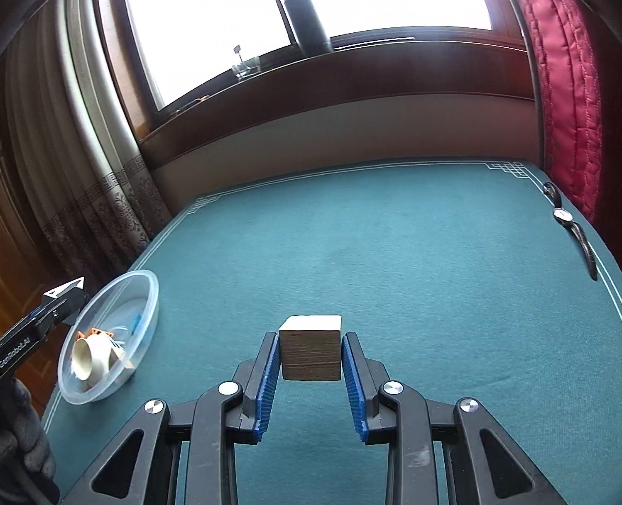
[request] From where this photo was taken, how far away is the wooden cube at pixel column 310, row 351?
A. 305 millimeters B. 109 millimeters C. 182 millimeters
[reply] B
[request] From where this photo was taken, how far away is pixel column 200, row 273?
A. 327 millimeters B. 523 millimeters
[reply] A
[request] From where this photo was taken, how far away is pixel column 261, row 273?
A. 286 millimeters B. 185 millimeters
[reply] A
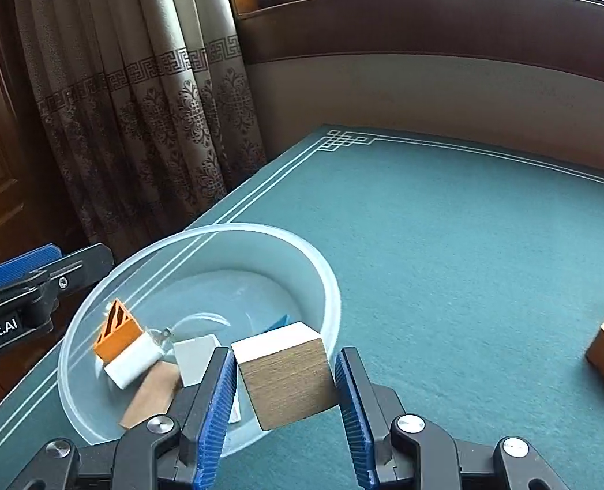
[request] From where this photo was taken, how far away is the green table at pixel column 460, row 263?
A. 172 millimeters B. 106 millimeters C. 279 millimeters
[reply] C
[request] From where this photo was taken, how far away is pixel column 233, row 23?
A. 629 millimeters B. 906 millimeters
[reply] A
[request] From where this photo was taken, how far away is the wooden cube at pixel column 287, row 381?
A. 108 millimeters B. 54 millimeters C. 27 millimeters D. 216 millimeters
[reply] A
